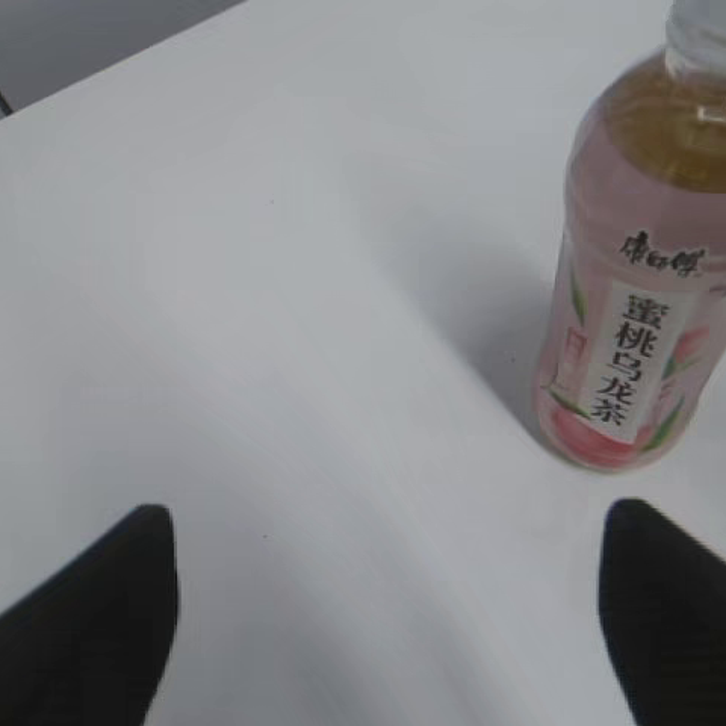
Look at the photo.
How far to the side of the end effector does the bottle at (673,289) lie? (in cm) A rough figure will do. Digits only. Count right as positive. 8
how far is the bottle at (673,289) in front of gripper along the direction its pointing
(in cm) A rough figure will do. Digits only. 9
